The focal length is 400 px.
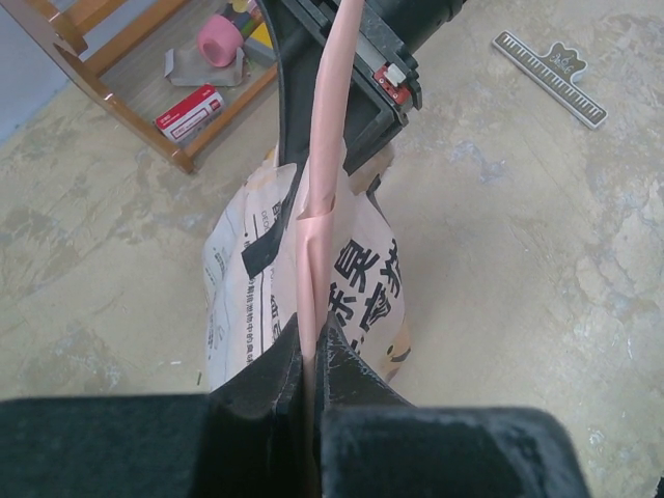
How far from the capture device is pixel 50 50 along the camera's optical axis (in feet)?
1.24

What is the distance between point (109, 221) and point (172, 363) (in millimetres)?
164

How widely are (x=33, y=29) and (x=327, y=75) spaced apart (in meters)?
0.38

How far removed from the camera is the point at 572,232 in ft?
1.26

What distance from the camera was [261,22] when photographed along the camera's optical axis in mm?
450

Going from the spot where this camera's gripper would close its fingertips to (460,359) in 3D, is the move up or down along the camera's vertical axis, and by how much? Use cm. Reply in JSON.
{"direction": "down", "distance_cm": 6.9}

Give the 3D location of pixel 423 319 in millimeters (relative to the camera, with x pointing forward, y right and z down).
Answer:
(366, 78, 60)

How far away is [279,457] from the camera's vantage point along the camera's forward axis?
52mm

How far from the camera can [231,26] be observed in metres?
0.42

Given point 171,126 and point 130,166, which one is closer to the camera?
point 171,126

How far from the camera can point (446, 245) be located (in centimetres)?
38.6

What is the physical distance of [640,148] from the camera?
1.341 ft

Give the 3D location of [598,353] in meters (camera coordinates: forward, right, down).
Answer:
(0.350, 0.229, 0.088)

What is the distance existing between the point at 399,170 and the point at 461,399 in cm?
22.5

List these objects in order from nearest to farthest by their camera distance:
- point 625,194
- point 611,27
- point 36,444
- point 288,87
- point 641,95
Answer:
point 36,444 → point 288,87 → point 625,194 → point 641,95 → point 611,27

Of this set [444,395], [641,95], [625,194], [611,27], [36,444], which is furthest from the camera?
[611,27]

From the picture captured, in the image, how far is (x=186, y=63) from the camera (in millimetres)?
451

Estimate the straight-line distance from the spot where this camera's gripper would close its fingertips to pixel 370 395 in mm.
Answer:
72

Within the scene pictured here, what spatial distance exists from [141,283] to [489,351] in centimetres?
33.0

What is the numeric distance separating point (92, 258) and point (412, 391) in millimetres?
332

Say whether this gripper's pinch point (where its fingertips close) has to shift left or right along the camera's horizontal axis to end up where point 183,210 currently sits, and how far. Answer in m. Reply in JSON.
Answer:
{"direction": "left", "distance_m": 0.149}

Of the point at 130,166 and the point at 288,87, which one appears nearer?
the point at 288,87

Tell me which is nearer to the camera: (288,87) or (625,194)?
(288,87)

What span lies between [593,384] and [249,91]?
0.43 meters

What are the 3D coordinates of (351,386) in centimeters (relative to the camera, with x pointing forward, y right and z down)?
(8.2, 0.3, 2.7)

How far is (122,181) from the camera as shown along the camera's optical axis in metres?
0.42

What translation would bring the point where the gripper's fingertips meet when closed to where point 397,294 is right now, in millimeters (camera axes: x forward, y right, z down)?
(64, 40, -3)
